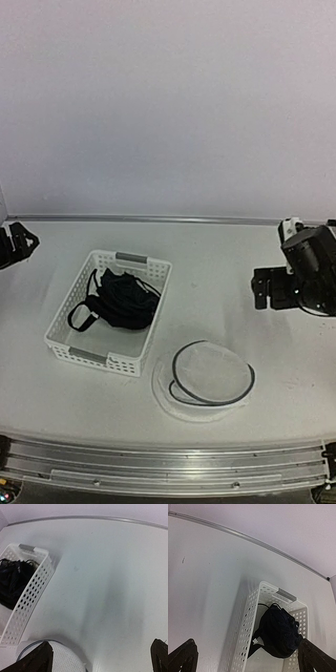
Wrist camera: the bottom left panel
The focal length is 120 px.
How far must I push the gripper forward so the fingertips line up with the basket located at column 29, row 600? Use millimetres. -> 173
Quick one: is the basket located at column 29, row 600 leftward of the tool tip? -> yes
